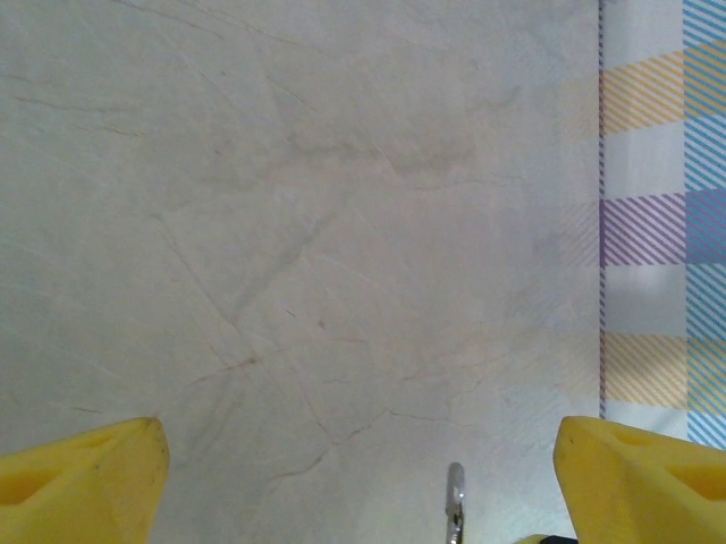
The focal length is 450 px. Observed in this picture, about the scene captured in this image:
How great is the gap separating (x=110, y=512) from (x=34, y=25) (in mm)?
114

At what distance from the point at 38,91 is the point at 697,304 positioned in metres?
0.644

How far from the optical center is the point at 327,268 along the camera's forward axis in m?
0.184

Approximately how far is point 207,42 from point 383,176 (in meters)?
0.097

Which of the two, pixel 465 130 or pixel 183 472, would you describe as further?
pixel 465 130

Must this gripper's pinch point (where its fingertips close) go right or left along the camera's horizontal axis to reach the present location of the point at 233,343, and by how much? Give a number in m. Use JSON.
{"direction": "left", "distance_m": 0.042}

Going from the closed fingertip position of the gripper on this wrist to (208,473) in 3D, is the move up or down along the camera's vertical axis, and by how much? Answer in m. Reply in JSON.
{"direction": "down", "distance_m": 0.029}

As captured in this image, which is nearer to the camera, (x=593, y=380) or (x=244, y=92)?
(x=244, y=92)

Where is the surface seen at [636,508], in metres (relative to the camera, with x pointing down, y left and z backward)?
(0.037, -0.044, -0.069)

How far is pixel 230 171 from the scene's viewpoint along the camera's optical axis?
5.90 inches

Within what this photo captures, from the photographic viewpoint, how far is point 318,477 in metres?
0.179

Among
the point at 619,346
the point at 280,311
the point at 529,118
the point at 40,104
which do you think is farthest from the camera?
the point at 619,346

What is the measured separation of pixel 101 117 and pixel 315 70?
89mm

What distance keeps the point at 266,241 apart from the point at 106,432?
89 millimetres

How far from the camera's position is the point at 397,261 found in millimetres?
220

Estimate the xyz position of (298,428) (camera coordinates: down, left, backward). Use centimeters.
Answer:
(6.0, 2.2, -17.1)

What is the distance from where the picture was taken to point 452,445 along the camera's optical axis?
10.13 inches

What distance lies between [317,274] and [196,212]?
5.6 centimetres

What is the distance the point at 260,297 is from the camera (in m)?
0.158

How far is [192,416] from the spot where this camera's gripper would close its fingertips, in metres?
0.070

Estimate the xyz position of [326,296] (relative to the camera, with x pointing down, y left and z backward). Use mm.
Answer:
(9, 12, -183)

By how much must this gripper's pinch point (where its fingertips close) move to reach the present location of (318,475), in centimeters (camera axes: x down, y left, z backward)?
(4.6, 1.6, -8.6)

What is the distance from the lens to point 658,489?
0.209ft

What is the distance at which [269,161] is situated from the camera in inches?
6.38

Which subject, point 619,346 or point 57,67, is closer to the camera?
point 57,67

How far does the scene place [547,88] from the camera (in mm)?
388

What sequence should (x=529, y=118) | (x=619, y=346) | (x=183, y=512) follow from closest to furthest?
1. (x=183, y=512)
2. (x=529, y=118)
3. (x=619, y=346)
